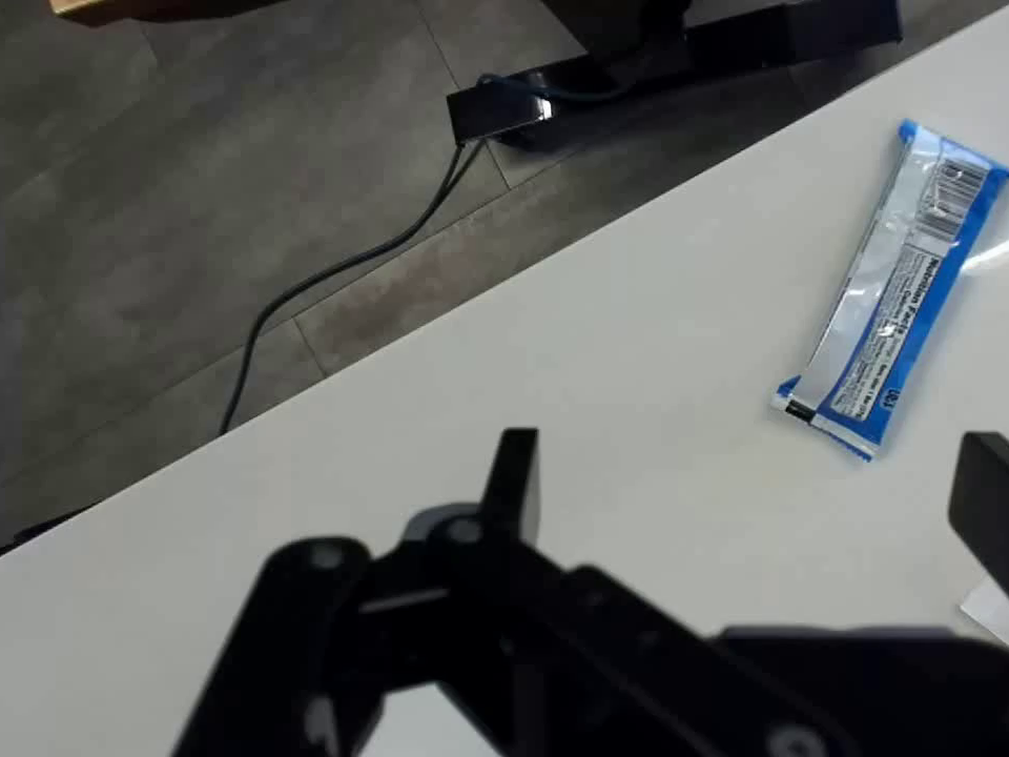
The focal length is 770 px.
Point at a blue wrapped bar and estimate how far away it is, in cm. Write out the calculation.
Location: (888, 294)
Edge pixels: (820, 430), (960, 145)
Span in pixels = √((960 - 820)² + (430 - 145)²) = 318 px
Actual span ≈ 14.1 cm
Depth = focal length · actual span / span in pixels = 770 · 14.1 / 318 = 34.1 cm
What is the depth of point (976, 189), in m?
0.341
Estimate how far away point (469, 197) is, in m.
1.470
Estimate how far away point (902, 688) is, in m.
0.088
